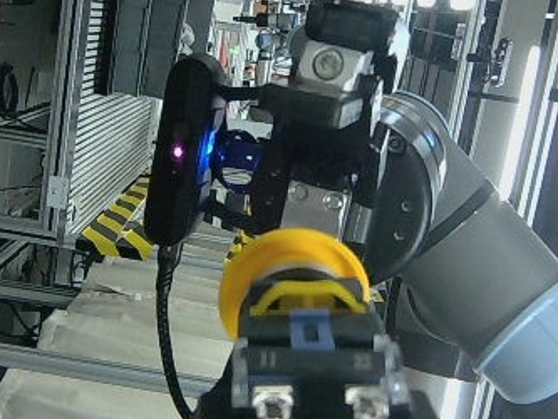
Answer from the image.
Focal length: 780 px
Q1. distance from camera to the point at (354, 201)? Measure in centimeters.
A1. 27.4 cm.

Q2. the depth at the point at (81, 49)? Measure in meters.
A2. 1.852 m.

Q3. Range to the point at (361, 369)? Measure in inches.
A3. 5.6 in.

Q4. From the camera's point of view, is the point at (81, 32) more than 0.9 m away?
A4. Yes.

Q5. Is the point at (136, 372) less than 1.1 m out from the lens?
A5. No.

